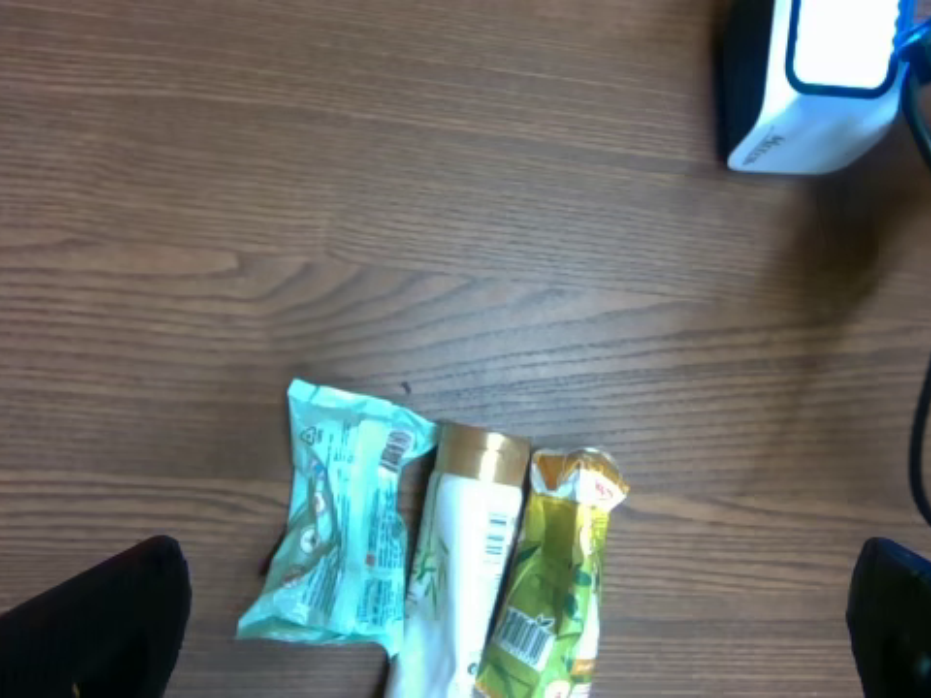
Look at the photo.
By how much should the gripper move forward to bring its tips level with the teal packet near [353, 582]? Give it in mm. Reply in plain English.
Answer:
The axial distance from the jaws to the teal packet near [353, 582] is 154 mm.
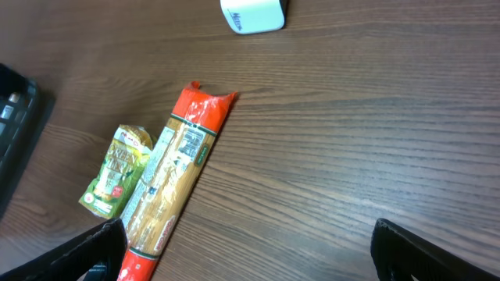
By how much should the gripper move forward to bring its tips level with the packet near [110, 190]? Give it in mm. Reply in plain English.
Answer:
The axial distance from the jaws to the packet near [110, 190] is 221 mm.
